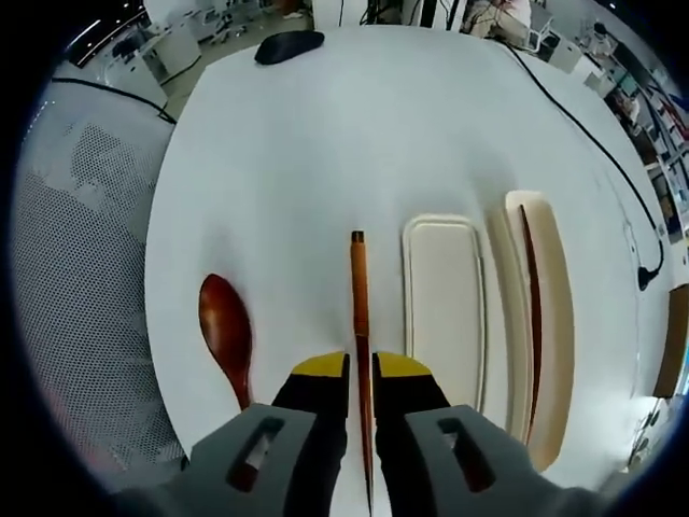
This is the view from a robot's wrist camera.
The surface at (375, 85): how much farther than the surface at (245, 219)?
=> 3.9 centimeters, approximately.
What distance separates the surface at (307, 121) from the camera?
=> About 17.5 centimeters from the camera.
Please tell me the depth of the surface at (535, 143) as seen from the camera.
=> That's 17.2 centimeters.
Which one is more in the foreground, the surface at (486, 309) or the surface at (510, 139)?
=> Should be the surface at (486, 309).
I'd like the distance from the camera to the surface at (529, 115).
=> It's roughly 18.6 centimeters from the lens.
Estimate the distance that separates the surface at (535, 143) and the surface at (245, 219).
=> approx 29.5 centimeters
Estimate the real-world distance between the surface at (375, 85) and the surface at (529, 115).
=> Roughly 20.0 centimeters in a straight line.
